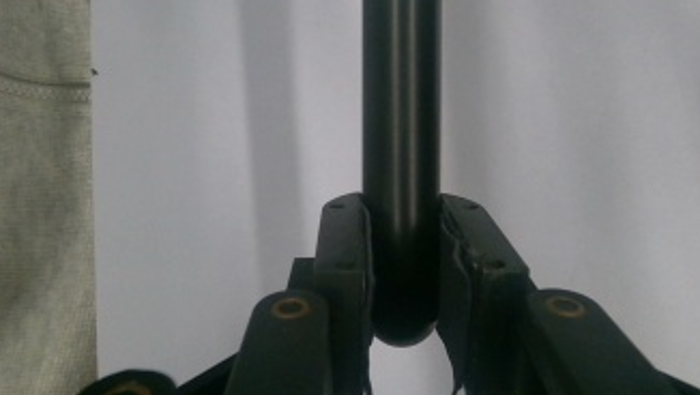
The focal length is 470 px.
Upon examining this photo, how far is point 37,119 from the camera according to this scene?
0.221 meters

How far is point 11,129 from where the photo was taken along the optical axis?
0.214 metres

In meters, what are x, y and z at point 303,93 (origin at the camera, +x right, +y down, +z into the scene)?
(-0.019, -0.043, 0.195)

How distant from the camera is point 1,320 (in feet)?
0.663

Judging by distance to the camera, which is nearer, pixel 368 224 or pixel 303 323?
pixel 303 323

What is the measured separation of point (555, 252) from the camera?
181 mm

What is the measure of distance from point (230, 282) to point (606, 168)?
0.156 m

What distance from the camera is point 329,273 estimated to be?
73 mm

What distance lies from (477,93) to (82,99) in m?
0.188

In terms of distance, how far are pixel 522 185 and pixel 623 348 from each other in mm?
132

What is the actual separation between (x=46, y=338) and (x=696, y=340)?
269 mm

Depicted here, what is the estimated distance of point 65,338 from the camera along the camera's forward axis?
0.686 ft

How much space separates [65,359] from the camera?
0.679ft

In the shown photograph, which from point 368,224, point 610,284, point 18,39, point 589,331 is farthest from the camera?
point 18,39

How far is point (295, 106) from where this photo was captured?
194 mm

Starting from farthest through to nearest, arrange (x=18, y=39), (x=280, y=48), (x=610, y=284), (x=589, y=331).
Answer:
(x=18, y=39), (x=280, y=48), (x=610, y=284), (x=589, y=331)

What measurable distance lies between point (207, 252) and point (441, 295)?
123 mm

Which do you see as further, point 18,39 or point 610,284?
point 18,39

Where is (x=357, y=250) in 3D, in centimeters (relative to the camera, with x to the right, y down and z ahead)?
(0.1, 0.9, 7.9)

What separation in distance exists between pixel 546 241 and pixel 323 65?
0.378 feet

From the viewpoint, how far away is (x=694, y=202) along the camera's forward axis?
181 millimetres

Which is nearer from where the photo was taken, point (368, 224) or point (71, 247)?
point (368, 224)

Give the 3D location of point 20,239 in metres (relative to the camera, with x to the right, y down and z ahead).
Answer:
(-0.145, 0.019, 0.208)
